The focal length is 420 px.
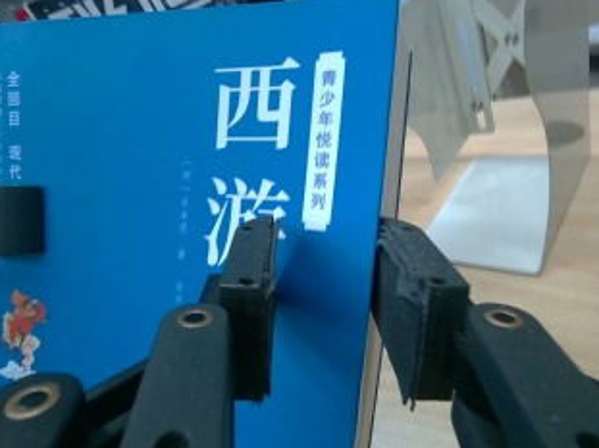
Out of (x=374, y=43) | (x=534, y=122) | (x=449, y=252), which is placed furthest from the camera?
(x=534, y=122)

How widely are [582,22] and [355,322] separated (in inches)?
11.14

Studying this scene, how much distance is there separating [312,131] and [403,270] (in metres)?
0.050

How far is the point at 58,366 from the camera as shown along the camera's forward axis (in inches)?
5.56

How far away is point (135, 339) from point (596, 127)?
38.1 centimetres

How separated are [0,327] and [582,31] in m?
0.352

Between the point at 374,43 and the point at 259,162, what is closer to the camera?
the point at 374,43

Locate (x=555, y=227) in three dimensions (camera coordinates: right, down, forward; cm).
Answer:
(15.9, 0.2, 26.3)

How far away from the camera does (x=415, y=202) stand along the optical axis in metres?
0.358

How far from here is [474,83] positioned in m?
0.342

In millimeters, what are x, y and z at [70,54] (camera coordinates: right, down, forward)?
(-73, -54, 130)

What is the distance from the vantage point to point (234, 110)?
12.1 cm

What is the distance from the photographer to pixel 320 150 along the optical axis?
114 mm

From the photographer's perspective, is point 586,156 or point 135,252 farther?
point 586,156

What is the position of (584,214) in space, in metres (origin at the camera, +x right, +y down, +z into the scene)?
(0.184, -0.006, 0.274)

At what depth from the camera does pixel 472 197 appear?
0.330 metres

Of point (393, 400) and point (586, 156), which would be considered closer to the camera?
point (393, 400)

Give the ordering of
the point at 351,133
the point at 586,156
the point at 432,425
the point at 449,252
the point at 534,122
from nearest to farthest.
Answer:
1. the point at 351,133
2. the point at 432,425
3. the point at 449,252
4. the point at 586,156
5. the point at 534,122

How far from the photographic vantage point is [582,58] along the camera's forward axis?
0.275 meters

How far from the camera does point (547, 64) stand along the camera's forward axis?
0.216m

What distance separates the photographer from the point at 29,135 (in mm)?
143

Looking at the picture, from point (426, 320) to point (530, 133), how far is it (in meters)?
0.366
